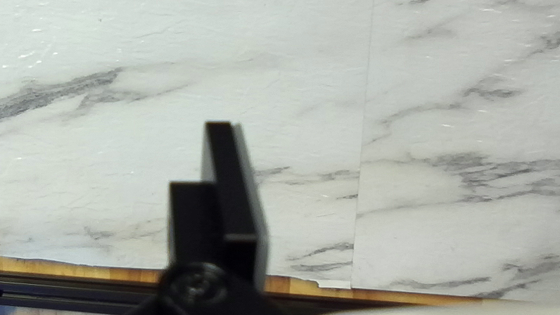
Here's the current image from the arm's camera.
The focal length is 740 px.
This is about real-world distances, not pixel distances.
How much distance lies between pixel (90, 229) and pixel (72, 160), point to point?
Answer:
about 0.055 m
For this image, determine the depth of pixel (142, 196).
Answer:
about 0.534 m
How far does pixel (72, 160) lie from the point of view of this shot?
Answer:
about 0.525 m
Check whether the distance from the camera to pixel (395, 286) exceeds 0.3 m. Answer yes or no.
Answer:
yes
